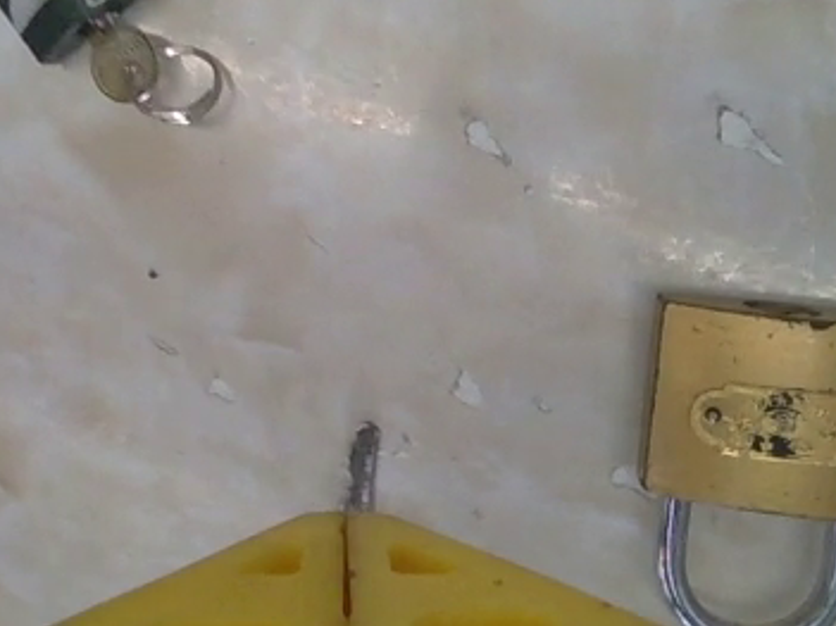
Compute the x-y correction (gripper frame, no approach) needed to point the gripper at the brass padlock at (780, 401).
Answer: Go 86 mm right and 39 mm down.
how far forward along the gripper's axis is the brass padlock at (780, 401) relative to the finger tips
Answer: 76 mm from the fingertips.
